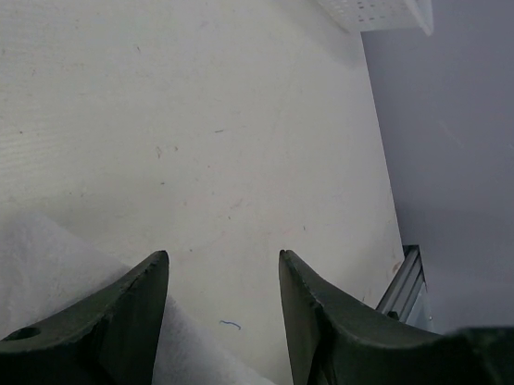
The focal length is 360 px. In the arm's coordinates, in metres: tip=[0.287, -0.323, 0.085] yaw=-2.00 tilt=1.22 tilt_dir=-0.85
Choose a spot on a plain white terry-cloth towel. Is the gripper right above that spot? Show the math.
Plain white terry-cloth towel: pixel (18, 273)
Spot straight below the gripper: (119, 258)
Gap right in the picture ≈ -0.053 m
Gap up in the picture ≈ -0.008 m
Picture right, in the arm's axes = (cos(yaw), sin(yaw)) = (cos(-2.00), sin(-2.00)) = (-0.416, -0.909)
Picture up, in the arm's axes = (-sin(yaw), cos(yaw)) = (0.909, -0.416)
Move = gap right × picture right + gap up × picture up = -0.053 × (-0.416, -0.909) + (-0.008) × (0.909, -0.416) = (0.015, 0.052) m
Goal = tip + move = (0.287, -0.323) + (0.015, 0.052) = (0.302, -0.271) m
Distance to move = √(0.015² + 0.052²) = 0.054 m
Lined up (within 0.02 m)? 0.054 ≥ 0.02, so no
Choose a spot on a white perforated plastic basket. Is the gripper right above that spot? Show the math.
White perforated plastic basket: pixel (364, 0)
Spot straight below the gripper: (119, 258)
Gap right in the picture ≈ 0.250 m
Gap up in the picture ≈ 0.294 m
Picture right, in the arm's axes = (cos(yaw), sin(yaw)) = (cos(-2.00), sin(-2.00)) = (-0.416, -0.909)
Picture up, in the arm's axes = (-sin(yaw), cos(yaw)) = (0.909, -0.416)
Move = gap right × picture right + gap up × picture up = 0.250 × (-0.416, -0.909) + 0.294 × (0.909, -0.416) = (0.163, -0.350) m
Goal = tip + move = (0.287, -0.323) + (0.163, -0.350) = (0.450, -0.673) m
Distance to move = √(0.163² + (-0.350)²) = 0.386 m
Lined up (within 0.02 m)? 0.386 ≥ 0.02, so no
